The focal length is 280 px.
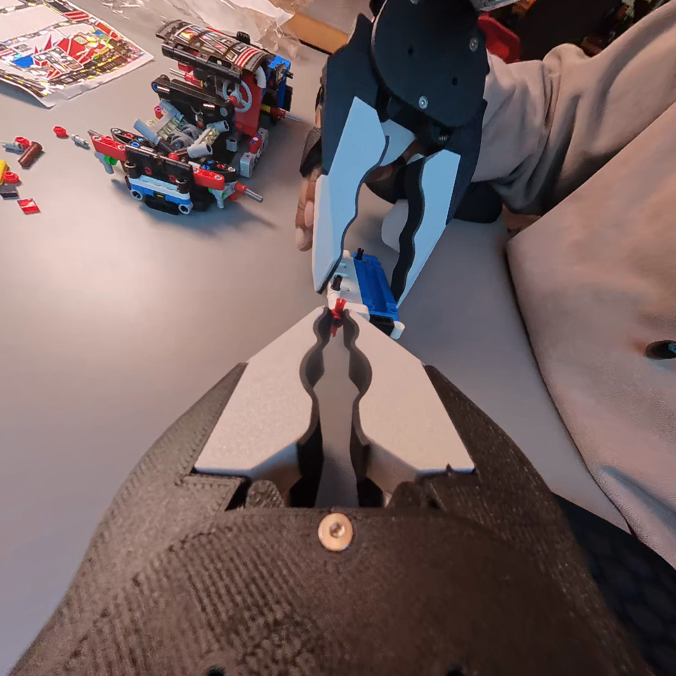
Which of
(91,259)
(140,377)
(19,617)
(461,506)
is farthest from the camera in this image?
(91,259)

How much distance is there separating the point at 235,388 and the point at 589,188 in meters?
0.35

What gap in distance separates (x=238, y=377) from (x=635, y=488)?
0.25m

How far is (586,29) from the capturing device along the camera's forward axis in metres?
0.77

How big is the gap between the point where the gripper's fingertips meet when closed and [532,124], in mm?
312

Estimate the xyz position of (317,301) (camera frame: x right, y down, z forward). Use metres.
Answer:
(-0.015, -0.027, 0.210)

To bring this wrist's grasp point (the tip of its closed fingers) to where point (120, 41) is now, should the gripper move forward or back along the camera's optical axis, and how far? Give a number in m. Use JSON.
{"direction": "forward", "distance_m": 0.156}

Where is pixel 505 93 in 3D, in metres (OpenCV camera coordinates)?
(0.152, -0.222, 0.258)

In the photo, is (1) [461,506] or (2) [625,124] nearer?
(1) [461,506]

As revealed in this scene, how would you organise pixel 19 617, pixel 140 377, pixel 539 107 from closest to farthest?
pixel 19 617 → pixel 140 377 → pixel 539 107

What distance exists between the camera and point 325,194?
155mm

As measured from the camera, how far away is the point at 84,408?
0.442 feet

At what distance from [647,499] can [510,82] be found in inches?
13.64

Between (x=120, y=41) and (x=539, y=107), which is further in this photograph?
(x=120, y=41)

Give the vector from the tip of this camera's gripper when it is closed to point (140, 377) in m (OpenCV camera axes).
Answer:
(-0.104, 0.035, -0.004)

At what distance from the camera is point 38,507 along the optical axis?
0.370ft

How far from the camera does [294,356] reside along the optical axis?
0.10 meters

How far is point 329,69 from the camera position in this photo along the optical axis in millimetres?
139

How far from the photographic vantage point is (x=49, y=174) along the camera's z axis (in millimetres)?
200

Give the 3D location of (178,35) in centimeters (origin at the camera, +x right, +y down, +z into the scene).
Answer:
(-12.2, -23.1, 21.7)

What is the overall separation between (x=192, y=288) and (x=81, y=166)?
0.458 feet

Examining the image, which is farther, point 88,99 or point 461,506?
point 88,99

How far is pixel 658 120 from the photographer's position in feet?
0.73

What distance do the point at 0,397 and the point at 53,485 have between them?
5.0 centimetres

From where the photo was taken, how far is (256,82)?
0.26 metres

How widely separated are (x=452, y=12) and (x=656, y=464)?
277 millimetres

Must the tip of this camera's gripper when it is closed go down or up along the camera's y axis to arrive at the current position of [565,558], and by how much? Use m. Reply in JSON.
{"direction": "down", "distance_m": 0.054}
